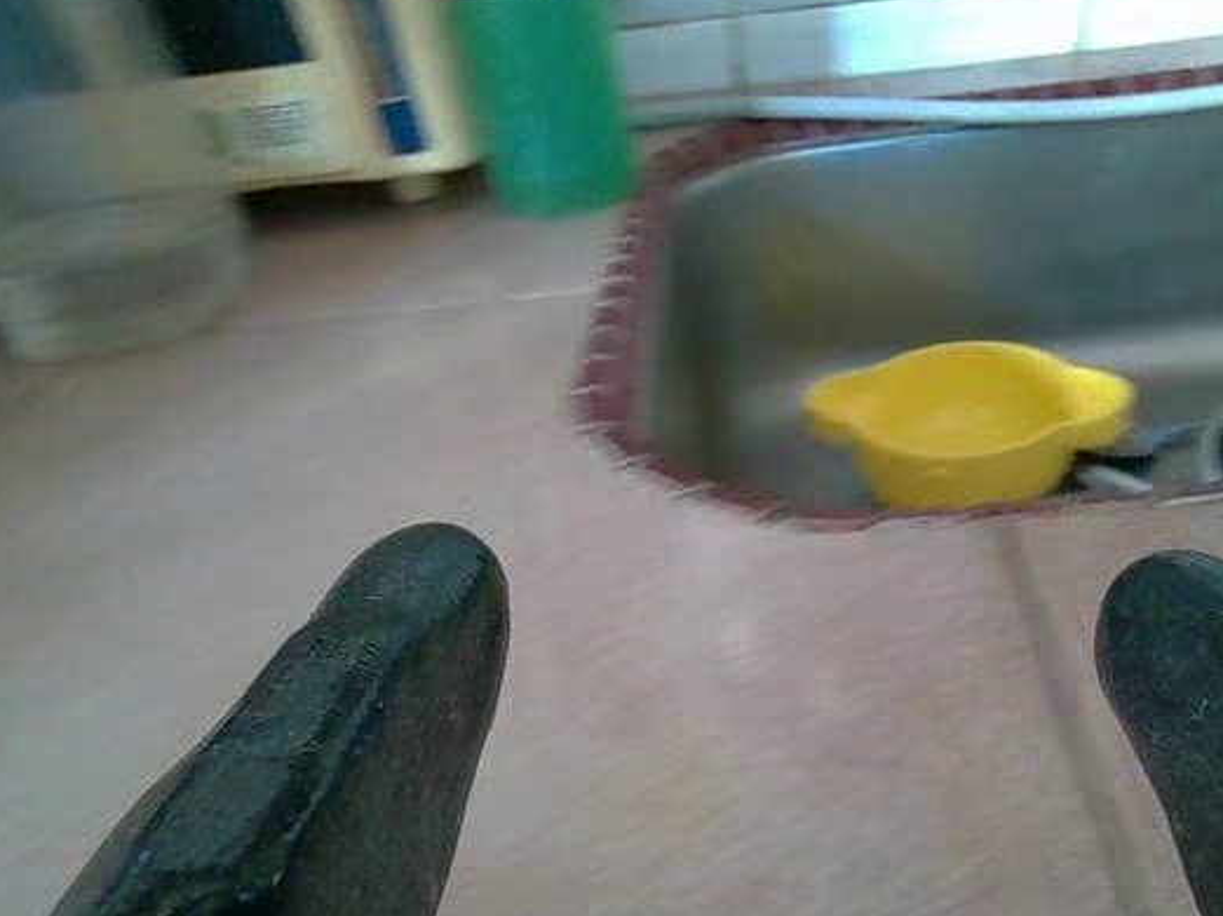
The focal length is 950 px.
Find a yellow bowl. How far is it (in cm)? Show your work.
Pixel: (961, 423)
Endpoints: (832, 441), (1132, 402)
Span in pixels = sqrt((1132 - 832)**2 + (441 - 402)**2) = 303 px
Actual span ~ 13.1 cm
Distance from the camera = focal length * actual span / span in pixels = 950 * 13.1 / 303 = 41.1 cm
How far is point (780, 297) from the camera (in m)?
0.477
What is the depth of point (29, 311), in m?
0.309
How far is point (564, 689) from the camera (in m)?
0.172
